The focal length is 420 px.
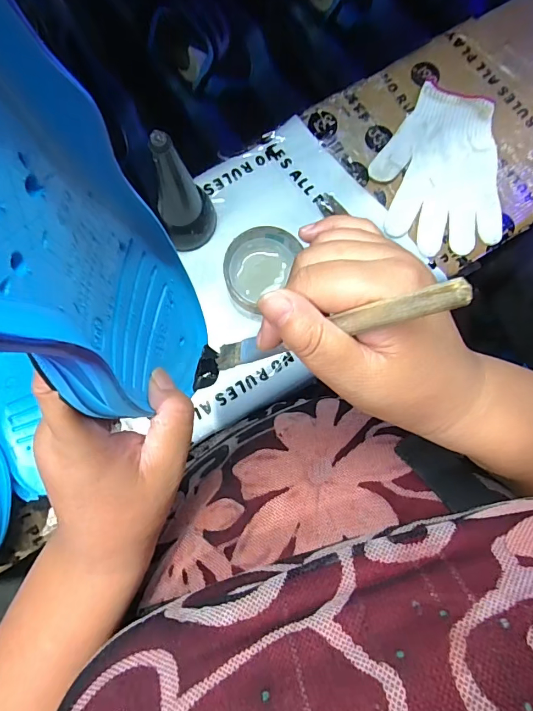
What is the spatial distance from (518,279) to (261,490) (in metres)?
0.583

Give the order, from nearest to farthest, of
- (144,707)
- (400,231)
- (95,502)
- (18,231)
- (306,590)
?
(18,231) < (144,707) < (306,590) < (95,502) < (400,231)

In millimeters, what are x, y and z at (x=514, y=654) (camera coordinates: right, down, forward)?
(80, 96, 134)

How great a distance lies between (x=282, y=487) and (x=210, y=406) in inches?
7.39

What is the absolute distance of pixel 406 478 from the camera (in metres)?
0.250

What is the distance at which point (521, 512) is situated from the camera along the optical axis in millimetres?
190

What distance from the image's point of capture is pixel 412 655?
5.50 inches

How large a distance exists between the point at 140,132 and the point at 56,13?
7.55 inches

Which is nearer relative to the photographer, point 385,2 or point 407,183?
point 407,183

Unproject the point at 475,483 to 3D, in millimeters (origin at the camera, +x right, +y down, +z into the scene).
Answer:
(127, 78, 255)

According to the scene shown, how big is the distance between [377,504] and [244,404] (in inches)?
8.56

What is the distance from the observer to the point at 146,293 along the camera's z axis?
0.719 ft

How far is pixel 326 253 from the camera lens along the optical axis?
7.78 inches

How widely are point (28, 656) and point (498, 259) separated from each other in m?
0.739

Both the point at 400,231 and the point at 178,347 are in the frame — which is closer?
the point at 178,347

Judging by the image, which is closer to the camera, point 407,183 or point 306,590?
point 306,590

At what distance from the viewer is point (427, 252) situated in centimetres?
46.3

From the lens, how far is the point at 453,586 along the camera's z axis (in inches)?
6.26

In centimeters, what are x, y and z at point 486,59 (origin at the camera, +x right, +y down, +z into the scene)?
(26.3, -35.5, 50.1)

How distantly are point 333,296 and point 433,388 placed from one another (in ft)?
0.207

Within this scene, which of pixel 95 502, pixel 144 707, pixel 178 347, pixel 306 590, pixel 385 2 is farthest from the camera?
pixel 385 2

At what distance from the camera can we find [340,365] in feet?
0.593

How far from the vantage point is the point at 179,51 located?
1.641 ft
